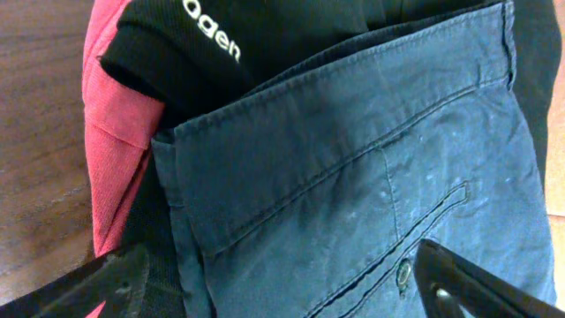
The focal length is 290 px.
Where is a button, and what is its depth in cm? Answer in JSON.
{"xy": [404, 268], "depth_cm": 15.6}
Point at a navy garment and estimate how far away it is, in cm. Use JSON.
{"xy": [367, 157], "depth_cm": 13.6}
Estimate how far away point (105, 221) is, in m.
0.096
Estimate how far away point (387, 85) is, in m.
0.144
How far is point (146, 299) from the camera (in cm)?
9.4
